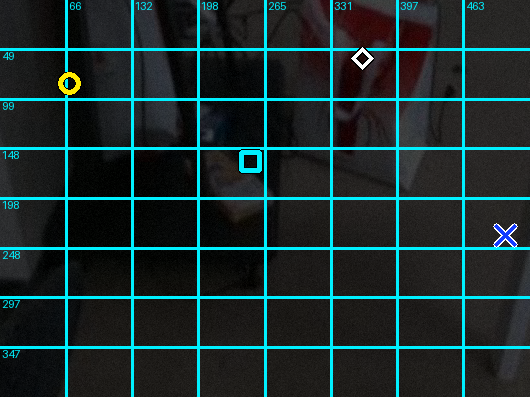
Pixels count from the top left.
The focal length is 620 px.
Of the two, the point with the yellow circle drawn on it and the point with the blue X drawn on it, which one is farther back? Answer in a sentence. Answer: The point with the blue X drawn on it is more distant.
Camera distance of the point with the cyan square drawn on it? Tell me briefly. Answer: Estimated at 4.2 feet.
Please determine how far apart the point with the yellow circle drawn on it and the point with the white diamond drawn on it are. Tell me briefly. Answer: Close to 1.9 feet.
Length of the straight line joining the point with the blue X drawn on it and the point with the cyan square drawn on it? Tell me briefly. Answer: Around 1.8 feet, point to point.
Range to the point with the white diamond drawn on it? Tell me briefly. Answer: Approximately 4.3 feet.
